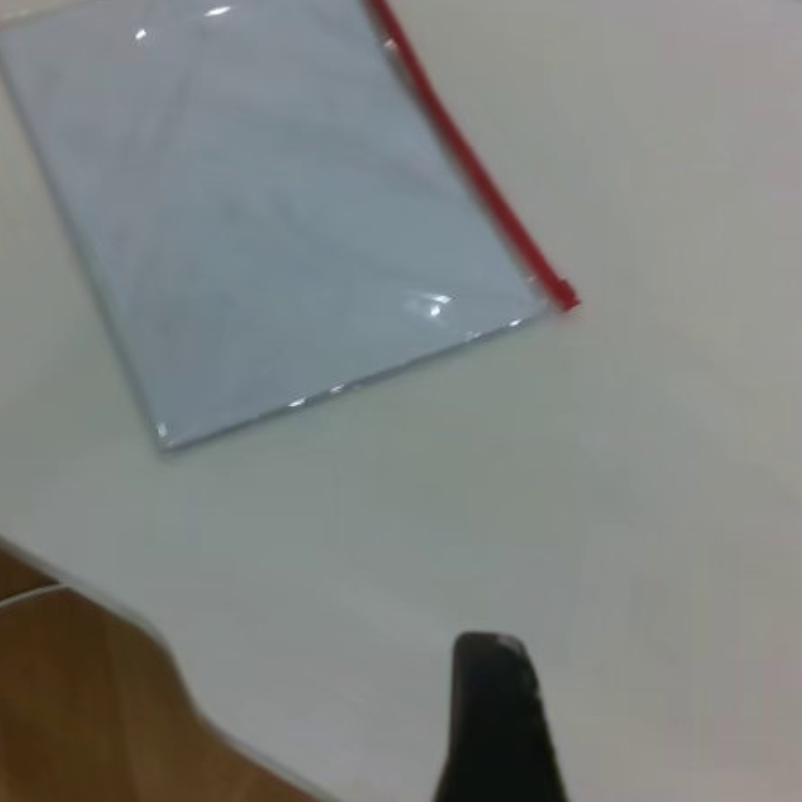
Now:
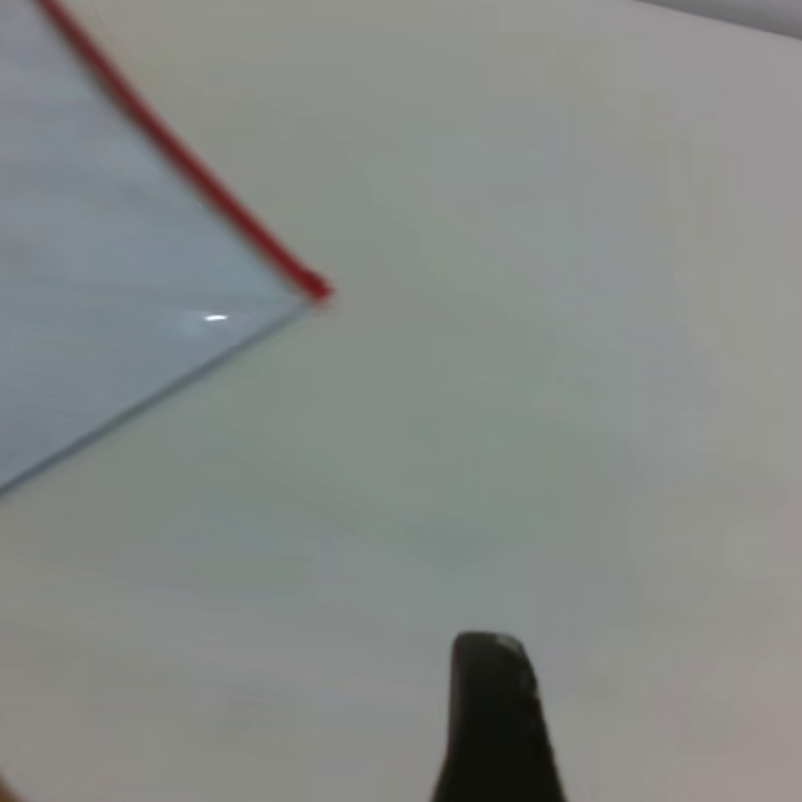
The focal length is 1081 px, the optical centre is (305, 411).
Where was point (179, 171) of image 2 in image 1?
[454, 159]
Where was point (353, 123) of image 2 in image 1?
[637, 142]
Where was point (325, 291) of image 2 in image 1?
[573, 303]
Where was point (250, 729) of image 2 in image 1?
[418, 706]
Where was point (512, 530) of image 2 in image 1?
[716, 582]
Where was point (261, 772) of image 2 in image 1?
[421, 749]
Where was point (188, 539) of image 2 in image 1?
[394, 514]
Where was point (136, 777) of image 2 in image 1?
[306, 722]
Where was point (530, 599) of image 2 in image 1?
[720, 654]
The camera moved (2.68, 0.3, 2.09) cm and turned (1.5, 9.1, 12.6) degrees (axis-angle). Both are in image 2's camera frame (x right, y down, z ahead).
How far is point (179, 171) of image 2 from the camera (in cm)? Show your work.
Same point in image 1: (454, 159)
Lens distortion: small
Corrected for the turn = (454, 159) rotated by (-1.5, -9.1, -12.6) degrees = (228, 182)
Parallax in x = 228 - 179 = 49 px
Pixels from centre = 228 - 305 = -77 px
Depth = (focal length * move right - pixels from centre * move ahead) / parallax = (1081 * 2.68 - (-77) * 2.09) / 49 = (2897.08 - (-160.93)) / 49 = 3058.01 / 49 = 62.4 cm
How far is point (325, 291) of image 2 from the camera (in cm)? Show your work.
Same point in image 1: (573, 303)
Lens distortion: small
Corrected for the turn = (573, 303) rotated by (-1.5, -9.1, -12.6) degrees = (371, 298)
Parallax in x = 371 - 325 = 46 px
Pixels from centre = 371 - 305 = 66 px
Depth = (focal length * move right - pixels from centre * move ahead) / parallax = (1081 * 2.68 - 66 * 2.09) / 46 = (2897.08 - 137.94) / 46 = 2759.14 / 46 = 60.0 cm
